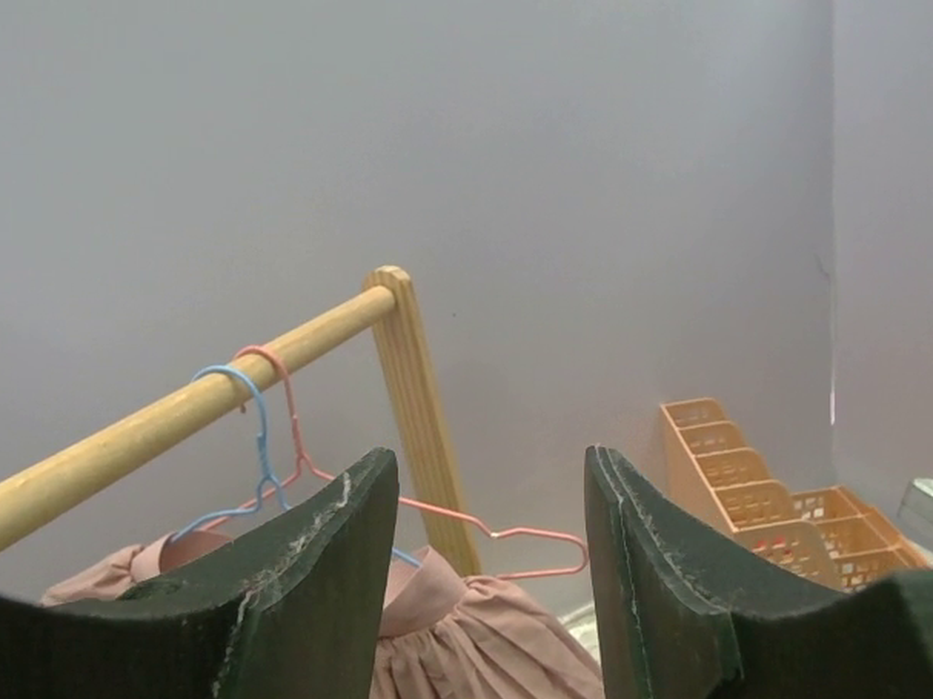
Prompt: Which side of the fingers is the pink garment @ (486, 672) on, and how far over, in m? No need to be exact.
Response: About 0.02 m to the left, I think.

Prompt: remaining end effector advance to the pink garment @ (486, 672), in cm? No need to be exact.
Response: I'd say 6 cm.

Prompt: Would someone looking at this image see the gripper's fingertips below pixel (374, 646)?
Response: No.

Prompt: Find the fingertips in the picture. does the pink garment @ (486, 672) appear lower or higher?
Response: The pink garment @ (486, 672) is lower in the picture.

